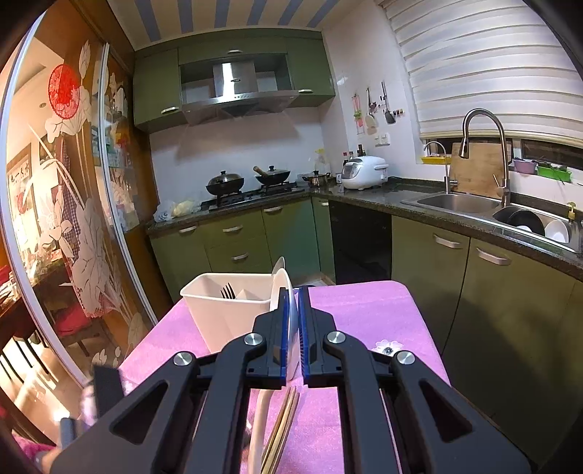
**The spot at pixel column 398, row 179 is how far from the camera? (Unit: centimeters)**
The camera is 146.6cm from the spot at pixel column 398, row 179.

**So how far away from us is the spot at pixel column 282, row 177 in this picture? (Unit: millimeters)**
Its depth is about 1832mm.

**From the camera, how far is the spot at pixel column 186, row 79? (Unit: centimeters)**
I'd say 155.3cm.

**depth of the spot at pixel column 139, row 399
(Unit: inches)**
About 1.6in from the camera.

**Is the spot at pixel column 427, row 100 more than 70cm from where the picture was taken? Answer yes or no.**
Yes.

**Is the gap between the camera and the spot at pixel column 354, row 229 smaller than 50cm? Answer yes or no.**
No.

